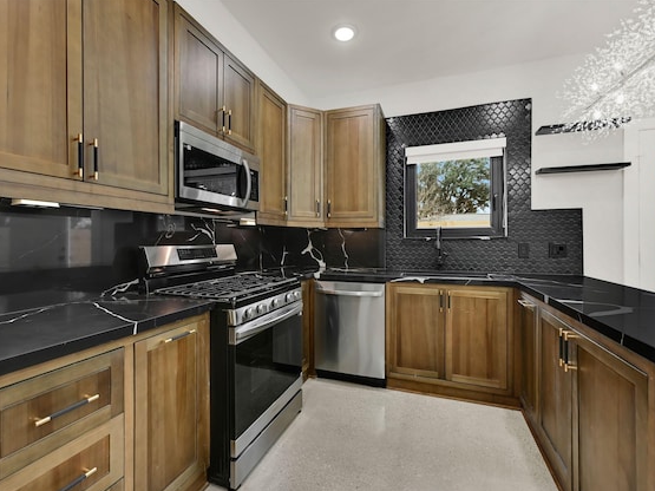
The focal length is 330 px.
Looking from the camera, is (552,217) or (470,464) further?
(552,217)

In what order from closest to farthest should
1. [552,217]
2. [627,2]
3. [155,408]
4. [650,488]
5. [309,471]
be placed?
[650,488], [155,408], [309,471], [627,2], [552,217]

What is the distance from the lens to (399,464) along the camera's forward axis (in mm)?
1834

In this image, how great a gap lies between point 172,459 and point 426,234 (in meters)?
2.65

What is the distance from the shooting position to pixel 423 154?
3196 mm

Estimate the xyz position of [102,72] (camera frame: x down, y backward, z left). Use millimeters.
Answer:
(-716, -1352, 934)

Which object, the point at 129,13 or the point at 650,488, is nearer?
the point at 650,488

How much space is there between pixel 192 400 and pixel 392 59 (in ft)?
9.77

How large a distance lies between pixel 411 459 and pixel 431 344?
3.09ft

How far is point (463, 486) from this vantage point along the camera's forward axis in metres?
1.67

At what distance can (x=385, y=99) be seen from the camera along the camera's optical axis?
3370 millimetres

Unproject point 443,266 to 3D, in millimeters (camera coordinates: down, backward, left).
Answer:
(198, -3137, -1107)

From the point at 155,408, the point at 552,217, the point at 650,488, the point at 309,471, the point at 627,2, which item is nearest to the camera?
the point at 650,488

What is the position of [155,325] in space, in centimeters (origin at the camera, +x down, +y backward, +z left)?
(32, -129, 68)

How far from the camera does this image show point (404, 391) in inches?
107

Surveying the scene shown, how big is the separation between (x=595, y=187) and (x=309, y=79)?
8.97ft

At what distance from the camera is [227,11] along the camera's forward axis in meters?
2.36

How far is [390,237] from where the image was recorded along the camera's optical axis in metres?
3.33

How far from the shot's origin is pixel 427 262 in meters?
3.19

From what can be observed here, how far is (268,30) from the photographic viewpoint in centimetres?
254

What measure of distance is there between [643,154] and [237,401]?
11.2 ft

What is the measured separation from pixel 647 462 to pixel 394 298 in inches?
72.9

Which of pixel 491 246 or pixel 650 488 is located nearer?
pixel 650 488
